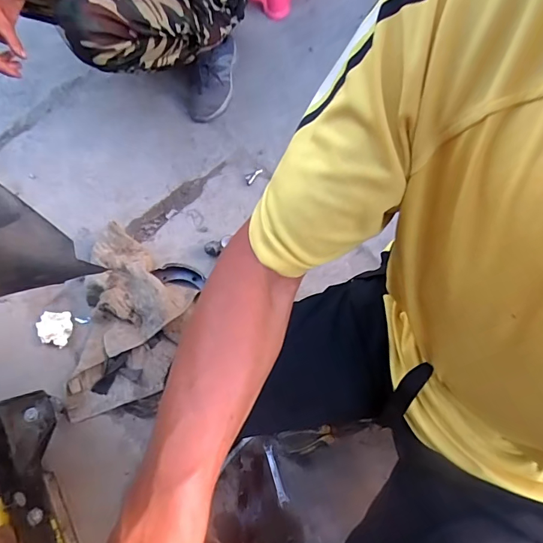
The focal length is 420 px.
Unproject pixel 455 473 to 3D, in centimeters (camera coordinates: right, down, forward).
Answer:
(23.4, 25.7, 52.9)

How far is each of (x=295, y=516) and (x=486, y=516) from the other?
0.393 meters

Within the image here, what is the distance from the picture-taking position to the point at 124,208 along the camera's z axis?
3.403 ft

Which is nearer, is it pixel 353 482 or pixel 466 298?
pixel 466 298

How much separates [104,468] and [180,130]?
82.6cm

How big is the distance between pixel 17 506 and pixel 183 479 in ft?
1.910

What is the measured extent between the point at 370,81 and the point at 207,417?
0.251m

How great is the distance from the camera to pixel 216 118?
1.112 meters

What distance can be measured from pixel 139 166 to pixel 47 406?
600mm

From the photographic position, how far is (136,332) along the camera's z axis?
0.904 m

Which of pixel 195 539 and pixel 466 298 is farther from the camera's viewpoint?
pixel 466 298

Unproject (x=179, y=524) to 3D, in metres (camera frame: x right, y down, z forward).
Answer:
(-0.059, 0.163, 0.269)

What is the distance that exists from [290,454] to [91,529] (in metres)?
0.428

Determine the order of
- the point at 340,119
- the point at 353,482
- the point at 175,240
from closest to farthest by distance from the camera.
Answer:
the point at 340,119, the point at 353,482, the point at 175,240

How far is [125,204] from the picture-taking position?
3.411ft

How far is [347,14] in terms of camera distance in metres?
1.197

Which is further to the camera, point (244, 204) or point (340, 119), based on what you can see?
point (244, 204)

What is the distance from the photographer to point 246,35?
1145 millimetres

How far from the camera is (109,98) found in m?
1.159

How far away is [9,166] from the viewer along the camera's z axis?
1.055m

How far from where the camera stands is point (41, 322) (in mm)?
927

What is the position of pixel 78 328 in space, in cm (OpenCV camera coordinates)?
(-43.0, 12.7, 92.8)

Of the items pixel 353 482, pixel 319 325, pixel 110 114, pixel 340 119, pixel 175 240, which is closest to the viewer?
pixel 340 119
